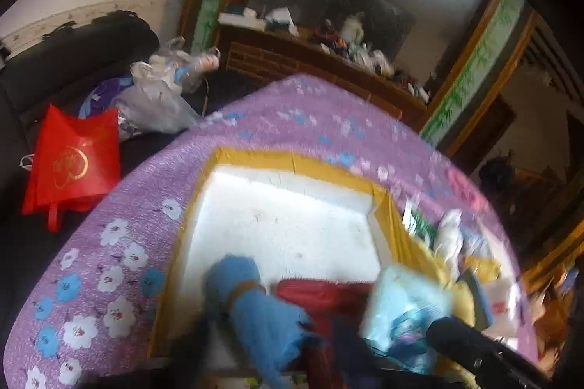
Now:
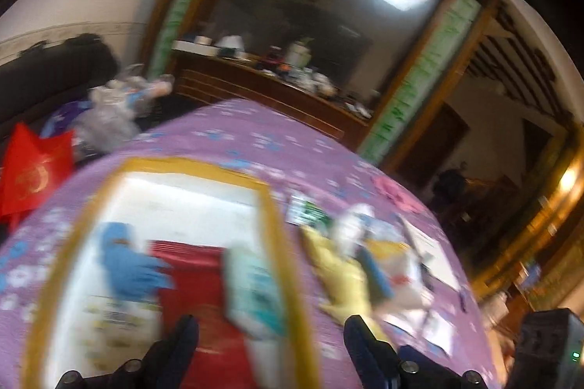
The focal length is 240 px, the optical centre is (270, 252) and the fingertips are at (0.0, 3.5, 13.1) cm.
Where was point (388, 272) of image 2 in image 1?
[491, 298]
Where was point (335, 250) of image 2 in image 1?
[447, 272]
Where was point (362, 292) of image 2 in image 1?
[473, 324]
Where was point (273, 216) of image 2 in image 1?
[398, 231]
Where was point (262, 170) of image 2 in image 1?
[370, 169]
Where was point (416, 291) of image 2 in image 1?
[511, 318]
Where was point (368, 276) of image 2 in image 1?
[475, 303]
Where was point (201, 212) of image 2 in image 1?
[316, 224]
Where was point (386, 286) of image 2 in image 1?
[489, 314]
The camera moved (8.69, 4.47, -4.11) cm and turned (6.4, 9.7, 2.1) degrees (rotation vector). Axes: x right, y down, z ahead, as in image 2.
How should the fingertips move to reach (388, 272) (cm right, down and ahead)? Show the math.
Match in image 1: (491, 298)
Lens distortion: too large to triangulate
Estimated depth ≈ 27.4 cm
Right of the camera ≈ 14.8 cm
Down from the camera ≈ 2.5 cm
From the fingertips = (right, down, depth) − fingertips = (14.8, 2.5, 27.4) − (0.0, 3.5, 13.1) = (14.8, -1.0, 14.3) cm
If I closed now, would that point be between the fingertips? no
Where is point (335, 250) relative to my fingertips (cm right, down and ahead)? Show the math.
Match in image 1: (447, 272)
Lens distortion: too large to triangulate
Estimated depth ≈ 29.3 cm
Right of the camera ≈ 8.1 cm
Down from the camera ≈ -0.2 cm
From the fingertips = (right, down, depth) − fingertips = (8.1, -0.2, 29.3) − (0.0, 3.5, 13.1) = (8.1, -3.7, 16.2) cm
If I closed now, would that point be between the fingertips? no
